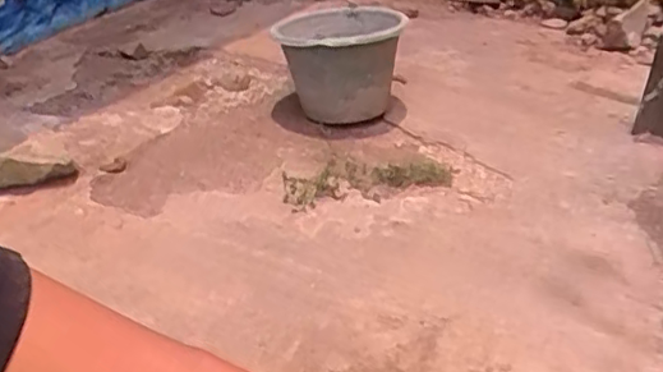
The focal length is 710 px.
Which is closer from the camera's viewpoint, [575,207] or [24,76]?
[575,207]

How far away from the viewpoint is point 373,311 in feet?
3.270

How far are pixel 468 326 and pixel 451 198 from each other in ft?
0.973

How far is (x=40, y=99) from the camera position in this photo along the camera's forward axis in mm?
1502

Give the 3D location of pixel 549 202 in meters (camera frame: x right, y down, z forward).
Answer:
(0.379, 0.029, 1.236)

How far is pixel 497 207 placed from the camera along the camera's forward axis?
1182 mm

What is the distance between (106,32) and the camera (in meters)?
1.846

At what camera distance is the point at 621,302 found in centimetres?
101.0

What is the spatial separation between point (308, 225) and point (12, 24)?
0.991m

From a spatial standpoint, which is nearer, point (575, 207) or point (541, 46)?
point (575, 207)

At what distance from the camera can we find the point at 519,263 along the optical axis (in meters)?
1.056

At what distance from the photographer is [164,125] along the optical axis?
4.601 ft

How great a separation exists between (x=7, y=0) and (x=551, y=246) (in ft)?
4.434

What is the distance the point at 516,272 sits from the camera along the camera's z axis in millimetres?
1038

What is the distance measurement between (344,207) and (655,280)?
1.591 ft

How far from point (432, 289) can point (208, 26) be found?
1.099 metres

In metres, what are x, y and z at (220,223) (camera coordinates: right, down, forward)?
(-0.179, 0.059, 1.149)

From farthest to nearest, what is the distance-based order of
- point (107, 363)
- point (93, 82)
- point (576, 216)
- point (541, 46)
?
point (541, 46) → point (93, 82) → point (576, 216) → point (107, 363)

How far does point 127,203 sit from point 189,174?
0.143m

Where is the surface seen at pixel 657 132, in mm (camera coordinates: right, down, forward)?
(659, -109, 1439)

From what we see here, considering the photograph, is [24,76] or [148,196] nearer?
[148,196]

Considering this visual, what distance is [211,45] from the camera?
5.646 feet

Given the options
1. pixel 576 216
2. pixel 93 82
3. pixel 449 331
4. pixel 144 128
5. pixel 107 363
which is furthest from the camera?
pixel 93 82
